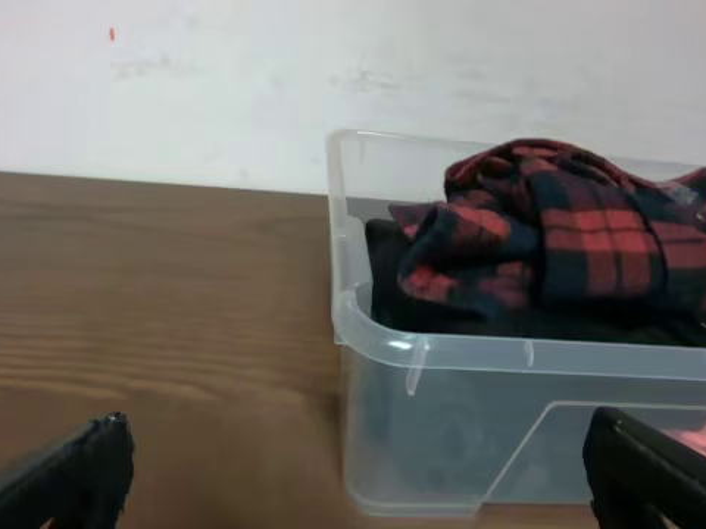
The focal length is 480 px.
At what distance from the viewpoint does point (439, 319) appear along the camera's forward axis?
241mm

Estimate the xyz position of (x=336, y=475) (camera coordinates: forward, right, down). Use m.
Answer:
(0.276, -0.010, 0.122)

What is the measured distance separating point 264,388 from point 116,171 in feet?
1.296

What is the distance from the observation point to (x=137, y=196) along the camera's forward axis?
554 millimetres

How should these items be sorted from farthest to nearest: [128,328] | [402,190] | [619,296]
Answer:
1. [402,190]
2. [128,328]
3. [619,296]

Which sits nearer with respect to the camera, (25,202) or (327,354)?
(327,354)

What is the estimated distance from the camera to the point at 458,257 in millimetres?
245

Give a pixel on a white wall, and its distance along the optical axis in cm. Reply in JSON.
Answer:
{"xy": [316, 72], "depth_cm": 54.7}

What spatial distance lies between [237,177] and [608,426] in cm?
56.5

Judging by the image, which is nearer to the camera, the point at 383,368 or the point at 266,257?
the point at 383,368

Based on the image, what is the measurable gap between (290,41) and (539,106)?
1.012ft

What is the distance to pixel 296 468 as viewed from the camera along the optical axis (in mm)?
277

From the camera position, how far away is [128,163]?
577mm

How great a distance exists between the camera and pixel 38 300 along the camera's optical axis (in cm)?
37.4

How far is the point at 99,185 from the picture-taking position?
1.851ft

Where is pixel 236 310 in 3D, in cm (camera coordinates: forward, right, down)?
(39.3, -9.7, 3.8)

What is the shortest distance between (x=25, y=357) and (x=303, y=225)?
11.60 inches

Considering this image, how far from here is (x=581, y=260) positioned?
0.230m

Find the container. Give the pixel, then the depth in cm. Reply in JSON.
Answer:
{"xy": [493, 425], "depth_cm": 21.8}
